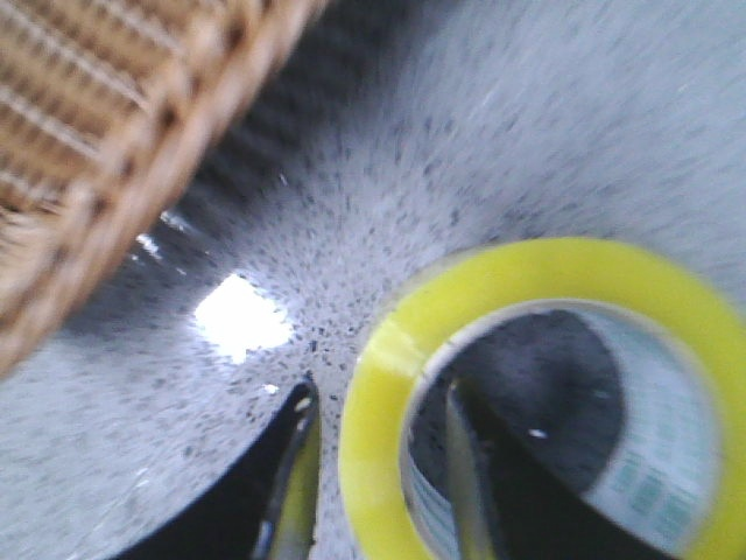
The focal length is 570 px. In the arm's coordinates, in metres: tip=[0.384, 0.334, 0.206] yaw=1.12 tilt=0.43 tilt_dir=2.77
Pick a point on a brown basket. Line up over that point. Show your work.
Brown basket: pixel (120, 90)
Spot straight below the gripper: (382, 410)
Gap right in the image ≈ -0.076 m
Gap up in the image ≈ 0.091 m
Image right, in the arm's axes = (cos(yaw), sin(yaw)) = (cos(1.12), sin(1.12)) = (0.436, 0.900)
Image up, in the arm's axes = (-sin(yaw), cos(yaw)) = (-0.900, 0.436)
Move = gap right × image right + gap up × image up = -0.076 × (0.436, 0.900) + 0.091 × (-0.900, 0.436) = (-0.115, -0.029) m
New position = tip + move = (0.384, 0.334) + (-0.115, -0.029) = (0.269, 0.305) m
Distance to move = √((-0.115)² + (-0.029)²) = 0.119 m
Lined up already (within 0.02 m)? 0.119 ≥ 0.02, so no
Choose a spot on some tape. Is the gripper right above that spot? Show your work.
Tape: pixel (610, 273)
Spot straight below the gripper: (382, 410)
Gap right in the image ≈ 0.054 m
Gap up in the image ≈ 0.030 m
Image right, in the arm's axes = (cos(yaw), sin(yaw)) = (cos(1.12), sin(1.12)) = (0.436, 0.900)
Image up, in the arm's axes = (-sin(yaw), cos(yaw)) = (-0.900, 0.436)
Move = gap right × image right + gap up × image up = 0.054 × (0.436, 0.900) + 0.030 × (-0.900, 0.436) = (-0.003, 0.062) m
New position = tip + move = (0.384, 0.334) + (-0.003, 0.062) = (0.381, 0.396) m
Distance to move = √((-0.003)² + 0.062²) = 0.062 m
Lined up (within 0.02 m)? 0.062 ≥ 0.02, so no
